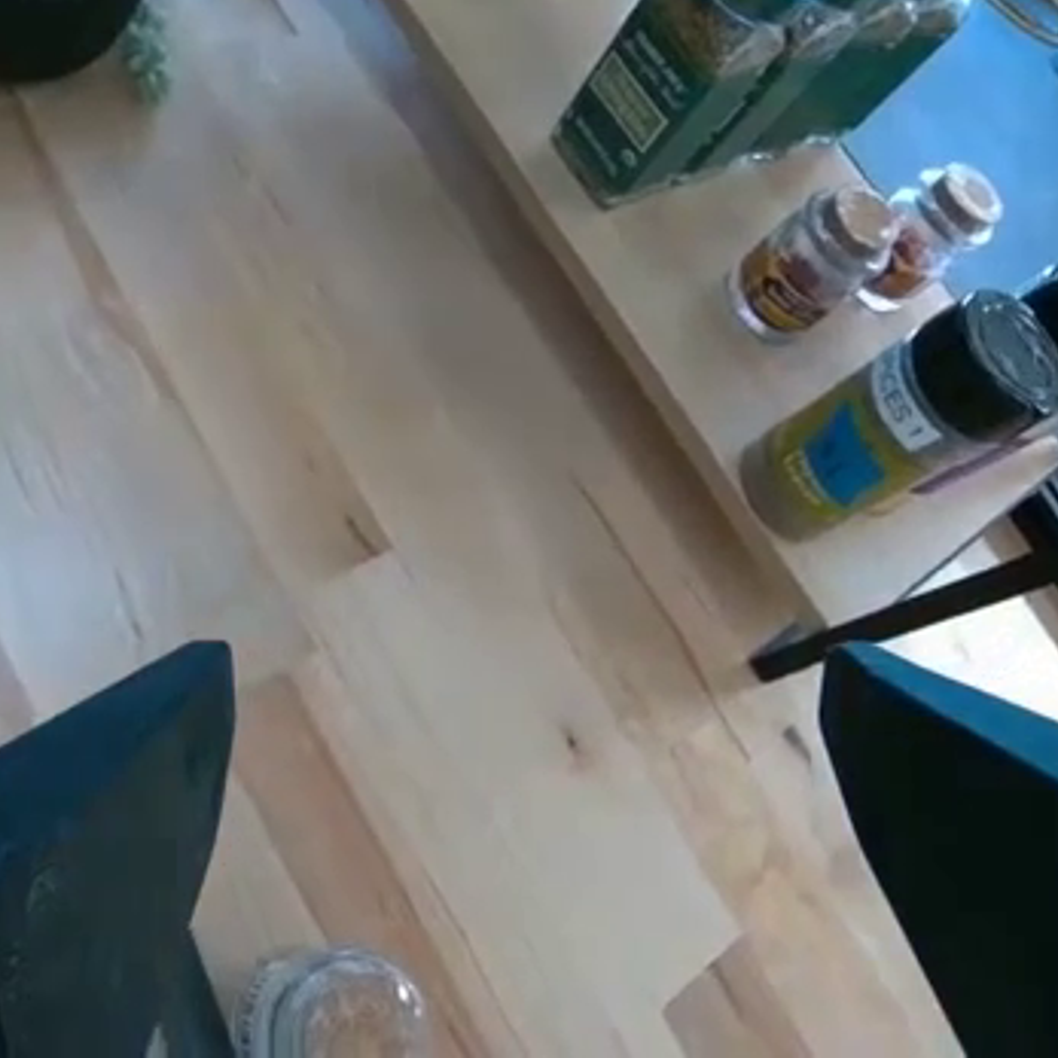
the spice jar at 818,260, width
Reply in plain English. About 3.8 cm, judging by the image.
